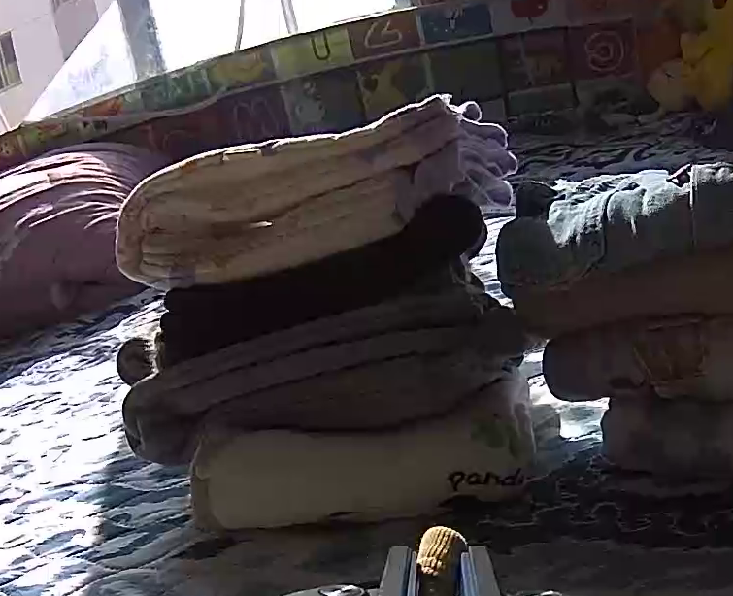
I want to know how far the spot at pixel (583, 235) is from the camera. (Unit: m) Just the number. 0.344
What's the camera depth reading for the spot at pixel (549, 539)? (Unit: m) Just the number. 0.334
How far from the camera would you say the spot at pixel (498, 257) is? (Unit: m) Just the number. 0.380
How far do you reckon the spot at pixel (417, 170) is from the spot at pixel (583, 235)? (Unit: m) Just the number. 0.112
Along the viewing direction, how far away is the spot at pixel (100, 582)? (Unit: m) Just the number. 0.397
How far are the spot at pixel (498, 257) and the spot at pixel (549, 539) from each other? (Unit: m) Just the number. 0.149
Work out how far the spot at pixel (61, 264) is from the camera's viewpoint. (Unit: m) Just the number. 1.224
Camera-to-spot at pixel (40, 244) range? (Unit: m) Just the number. 1.215
